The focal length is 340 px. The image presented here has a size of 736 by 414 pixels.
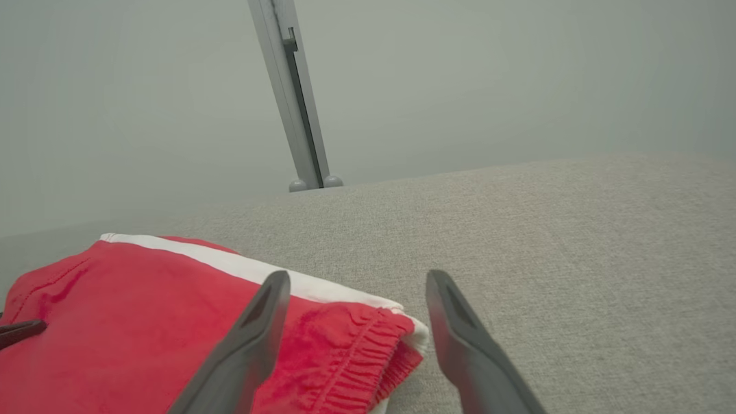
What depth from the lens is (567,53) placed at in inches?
23.62

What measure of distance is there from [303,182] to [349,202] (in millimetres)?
406

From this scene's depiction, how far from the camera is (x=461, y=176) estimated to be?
0.372m

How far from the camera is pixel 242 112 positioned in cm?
64.9

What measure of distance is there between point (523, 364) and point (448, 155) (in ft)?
1.865

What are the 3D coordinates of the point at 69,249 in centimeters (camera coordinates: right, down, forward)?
(-30.9, 4.2, 32.7)

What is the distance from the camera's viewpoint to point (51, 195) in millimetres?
726

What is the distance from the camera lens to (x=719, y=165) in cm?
32.6

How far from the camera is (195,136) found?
667 mm

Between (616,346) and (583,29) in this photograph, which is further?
(583,29)

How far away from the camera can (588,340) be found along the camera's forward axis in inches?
6.49

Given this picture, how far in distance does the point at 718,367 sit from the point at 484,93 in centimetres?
55.9

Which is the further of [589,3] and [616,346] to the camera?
[589,3]

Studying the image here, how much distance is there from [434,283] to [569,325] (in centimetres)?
12.0

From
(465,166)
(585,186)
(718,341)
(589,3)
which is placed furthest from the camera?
(465,166)

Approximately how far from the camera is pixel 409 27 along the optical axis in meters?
0.581

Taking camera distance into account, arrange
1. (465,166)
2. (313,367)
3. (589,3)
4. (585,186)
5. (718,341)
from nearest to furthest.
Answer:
(313,367) < (718,341) < (585,186) < (589,3) < (465,166)

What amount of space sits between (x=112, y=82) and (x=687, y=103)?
1.038m

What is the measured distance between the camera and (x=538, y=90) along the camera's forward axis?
63.1 cm

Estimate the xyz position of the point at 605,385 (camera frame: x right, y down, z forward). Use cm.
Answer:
(10.6, 7.9, 14.4)

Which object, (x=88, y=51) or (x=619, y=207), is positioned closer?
(x=619, y=207)

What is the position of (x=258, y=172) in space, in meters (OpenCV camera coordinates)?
(-0.231, -0.071, 0.710)

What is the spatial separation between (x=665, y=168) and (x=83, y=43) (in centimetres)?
84.5
